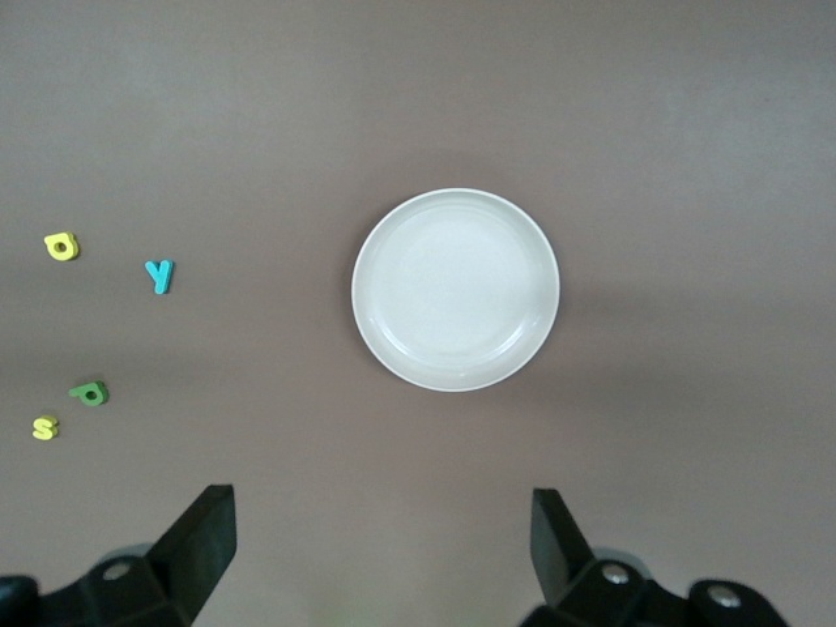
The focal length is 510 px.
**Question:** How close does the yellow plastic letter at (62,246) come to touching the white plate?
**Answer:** 0.267 metres.

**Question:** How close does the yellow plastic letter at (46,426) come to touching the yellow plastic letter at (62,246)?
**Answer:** 0.172 metres.

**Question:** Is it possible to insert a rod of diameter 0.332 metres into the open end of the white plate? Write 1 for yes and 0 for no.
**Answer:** 0

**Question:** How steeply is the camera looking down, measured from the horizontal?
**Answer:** 75 deg.

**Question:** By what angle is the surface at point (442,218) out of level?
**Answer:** 15 deg.

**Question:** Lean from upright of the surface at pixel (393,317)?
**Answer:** 80 deg.

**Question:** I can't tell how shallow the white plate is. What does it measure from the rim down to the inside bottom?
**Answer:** 0.019 metres.

